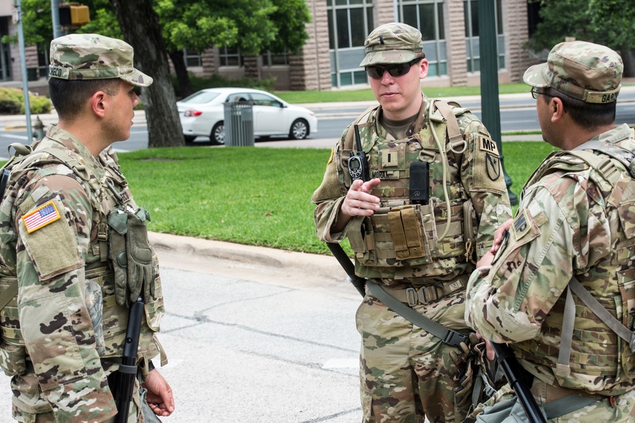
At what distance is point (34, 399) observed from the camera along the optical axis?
2717mm

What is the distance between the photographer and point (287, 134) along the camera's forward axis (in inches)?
901

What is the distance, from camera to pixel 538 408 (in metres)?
2.65

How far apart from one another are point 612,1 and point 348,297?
2338cm

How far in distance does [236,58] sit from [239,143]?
87.3 feet

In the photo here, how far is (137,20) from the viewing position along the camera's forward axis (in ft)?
55.4

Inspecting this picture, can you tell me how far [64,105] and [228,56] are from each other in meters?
43.3

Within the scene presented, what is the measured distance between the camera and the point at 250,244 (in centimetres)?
908

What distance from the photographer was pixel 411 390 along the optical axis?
140 inches

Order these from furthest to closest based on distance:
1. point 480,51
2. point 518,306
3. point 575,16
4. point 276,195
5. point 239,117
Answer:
point 575,16 → point 239,117 → point 276,195 → point 480,51 → point 518,306

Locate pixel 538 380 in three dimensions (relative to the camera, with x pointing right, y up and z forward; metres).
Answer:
(0.72, -0.55, 2.72)

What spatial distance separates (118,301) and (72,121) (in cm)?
64

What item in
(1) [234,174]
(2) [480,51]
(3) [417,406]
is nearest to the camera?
(3) [417,406]

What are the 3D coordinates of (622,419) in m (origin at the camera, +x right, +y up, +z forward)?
(0.96, -0.66, 2.63)

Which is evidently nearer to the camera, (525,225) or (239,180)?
(525,225)

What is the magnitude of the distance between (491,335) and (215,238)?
7.00 m

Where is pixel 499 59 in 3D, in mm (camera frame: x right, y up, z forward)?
(10310, 8608, 47148)

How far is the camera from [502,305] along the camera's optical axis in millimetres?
2557

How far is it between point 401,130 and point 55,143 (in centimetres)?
153

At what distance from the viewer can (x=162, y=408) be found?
128 inches

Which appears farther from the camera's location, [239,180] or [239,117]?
[239,117]

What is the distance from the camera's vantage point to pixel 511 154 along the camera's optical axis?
14.4 m

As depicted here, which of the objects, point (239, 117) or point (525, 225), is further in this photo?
point (239, 117)
